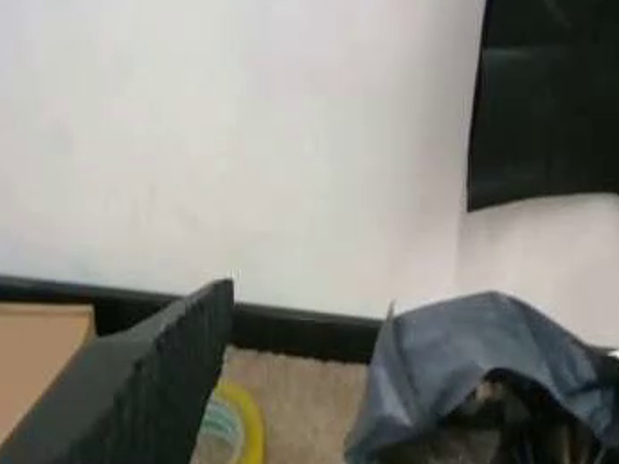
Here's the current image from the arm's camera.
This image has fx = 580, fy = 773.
Prompt: what is distance of point <261, 295> to the camera
I need it in centimeters. Leave out the unit.
Response: 65.0

Prompt: I want the depth gap: how far behind point <472, 112> is point <26, 252> in centimeters? Leave out the unit.
Response: 17.0

Prompt: For point <125, 117> and point <555, 144>, whose distance to the camera is larger?
Response: point <125, 117>

Prompt: From the camera's point of view, is point <267, 252> more than 100 centimeters away?
Response: no

Prompt: How far does point <99, 211> lie from the point of view of this shot in centimeters? Leave out the unit.
Response: 62.5

Prompt: How far apart are point <99, 211> and point <261, 295> in real space, point to point in centimeters? Leave out the unit.
Response: 17.0

Prompt: How far is point <267, 252> away from point <555, 144> in centimeters? Leave out the unit.
Response: 29.8

Prompt: how far apart point <26, 252> and point <125, 117>
I need it in centimeters. Leave out the unit.
Response: 17.8

